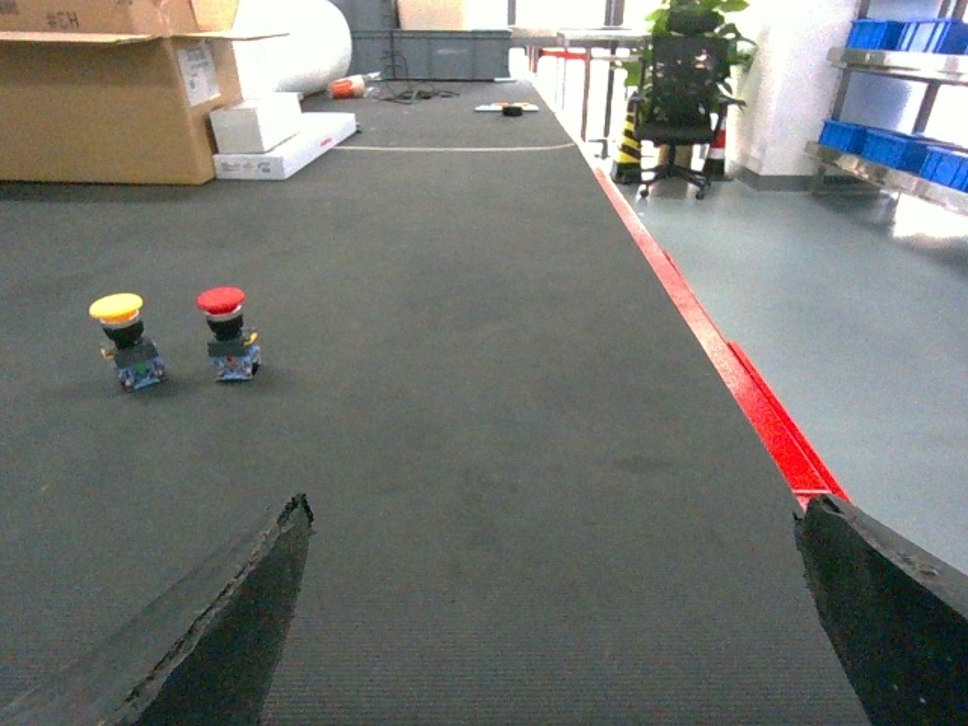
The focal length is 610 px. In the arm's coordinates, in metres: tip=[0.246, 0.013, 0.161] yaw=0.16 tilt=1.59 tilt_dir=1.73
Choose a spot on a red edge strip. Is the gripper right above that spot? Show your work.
Red edge strip: at (808, 475)
Going straight down, the gripper lands: below the image
Gap right in the image ≈ 0.220 m
Gap up in the image ≈ 0.279 m
Image right, in the arm's axes = (cos(yaw), sin(yaw)) = (cos(0.16), sin(0.16)) = (0.987, 0.159)
Image up, in the arm's axes = (-sin(yaw), cos(yaw)) = (-0.159, 0.987)
Move = gap right × image right + gap up × image up = 0.220 × (0.987, 0.159) + 0.279 × (-0.159, 0.987) = (0.173, 0.310) m
Target = tip + move = (0.246, 0.013) + (0.173, 0.310) = (0.419, 0.323) m
Distance to move = √(0.173² + 0.310²) = 0.355 m
Lined up (within 0.02 m)? 0.355 ≥ 0.02, so no
